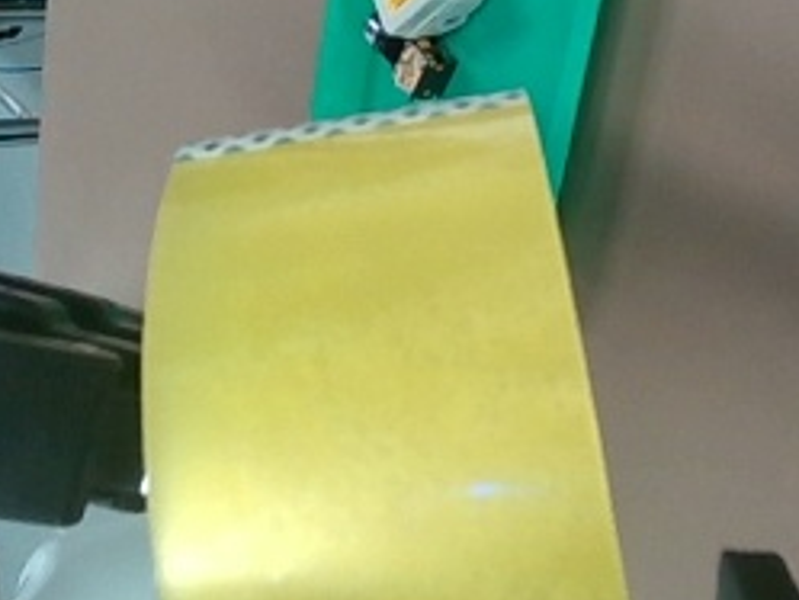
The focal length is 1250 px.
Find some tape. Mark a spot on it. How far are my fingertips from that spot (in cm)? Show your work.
Where the fingertips would meet: pixel (369, 579), depth: about 16.4 cm
Tape: pixel (383, 508), depth: about 13.6 cm
Ahead = object depth - fingertip depth = 13.6 - 16.4 = -2.8 cm
Right of the fingertips: about 0.3 cm
Down from the fingertips: about -1.8 cm
Distance = sqrt(ahead^2 + right^2 + down^2) = sqrt((-2.8)^2 + 0.3^2 + (-1.8)^2) = 3.3 cm
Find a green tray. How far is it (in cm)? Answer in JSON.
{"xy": [531, 27], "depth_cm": 77.9}
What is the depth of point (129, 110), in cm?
128.7
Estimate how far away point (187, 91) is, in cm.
117.7
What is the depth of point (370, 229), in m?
0.152
